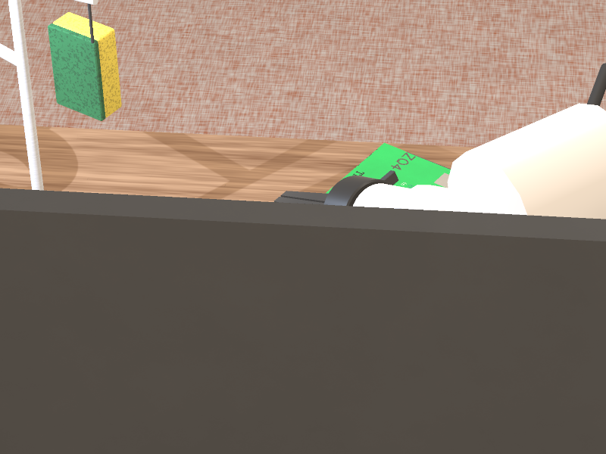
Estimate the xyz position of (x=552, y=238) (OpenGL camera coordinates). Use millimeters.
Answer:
(136, -6, -1061)

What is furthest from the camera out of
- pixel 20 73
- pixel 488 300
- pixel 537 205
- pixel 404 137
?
pixel 404 137

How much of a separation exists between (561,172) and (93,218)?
313 mm

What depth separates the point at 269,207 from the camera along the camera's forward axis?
1086 mm

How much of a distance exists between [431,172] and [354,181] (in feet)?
1.875

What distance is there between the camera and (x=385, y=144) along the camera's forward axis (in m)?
2.109

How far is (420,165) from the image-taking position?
207.7 centimetres

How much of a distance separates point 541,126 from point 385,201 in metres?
0.235

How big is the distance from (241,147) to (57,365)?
1006 millimetres

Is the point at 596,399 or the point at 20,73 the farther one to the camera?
the point at 20,73

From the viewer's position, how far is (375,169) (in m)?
2.072

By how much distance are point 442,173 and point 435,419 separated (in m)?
0.931

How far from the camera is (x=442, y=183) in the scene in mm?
2051

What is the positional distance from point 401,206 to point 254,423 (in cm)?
31.7

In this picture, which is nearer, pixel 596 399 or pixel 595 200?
pixel 596 399

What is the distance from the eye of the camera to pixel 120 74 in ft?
11.253

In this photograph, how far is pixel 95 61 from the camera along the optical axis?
68.43 inches

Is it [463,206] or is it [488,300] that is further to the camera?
[463,206]

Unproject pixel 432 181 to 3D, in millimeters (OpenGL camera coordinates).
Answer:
(137, 48, -2054)

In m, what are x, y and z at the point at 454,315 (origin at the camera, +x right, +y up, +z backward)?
(0.086, -0.050, -1.102)

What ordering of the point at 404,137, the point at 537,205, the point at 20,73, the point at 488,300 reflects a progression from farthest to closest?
the point at 404,137
the point at 20,73
the point at 537,205
the point at 488,300

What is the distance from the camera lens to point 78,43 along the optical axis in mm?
1738

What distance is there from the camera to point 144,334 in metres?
1.135
